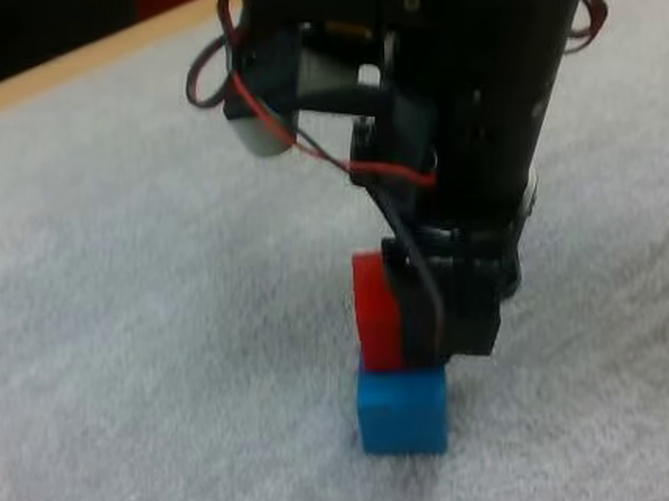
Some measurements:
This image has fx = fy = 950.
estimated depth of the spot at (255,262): 52.8cm.
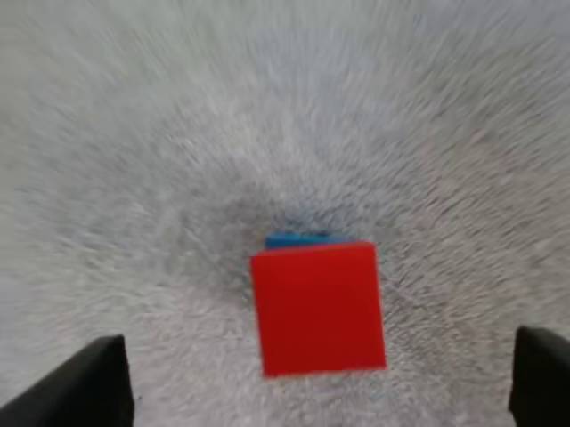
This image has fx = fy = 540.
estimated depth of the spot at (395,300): 22.9cm.
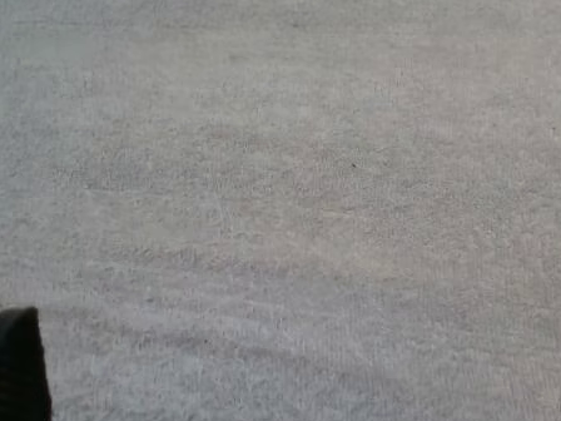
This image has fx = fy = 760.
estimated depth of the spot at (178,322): 38.0cm.
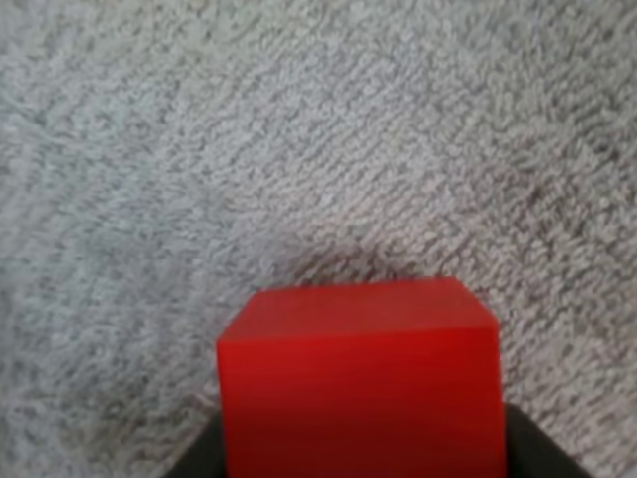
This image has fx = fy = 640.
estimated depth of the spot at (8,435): 14.0cm.
